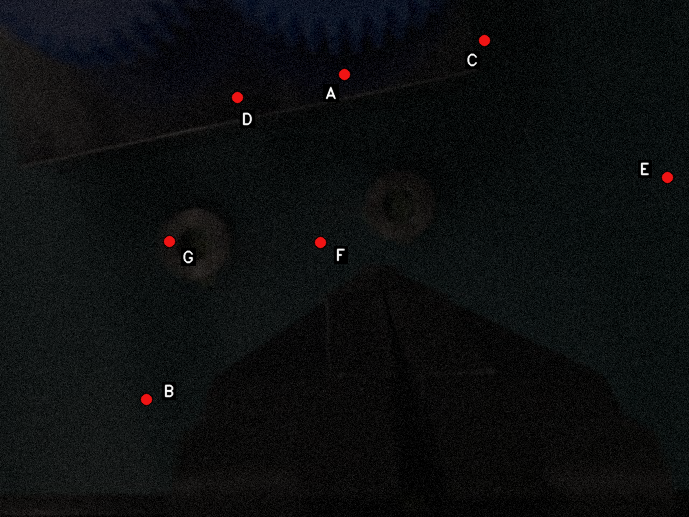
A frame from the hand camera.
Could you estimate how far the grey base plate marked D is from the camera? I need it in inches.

approximately 8.9 inches

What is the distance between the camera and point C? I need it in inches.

approximately 9.6 inches

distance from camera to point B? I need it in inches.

approximately 9.8 inches

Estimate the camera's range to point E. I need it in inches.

approximately 9.6 inches

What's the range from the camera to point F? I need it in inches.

approximately 9.7 inches

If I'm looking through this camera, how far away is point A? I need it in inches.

approximately 8.8 inches

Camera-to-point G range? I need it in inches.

approximately 9.6 inches

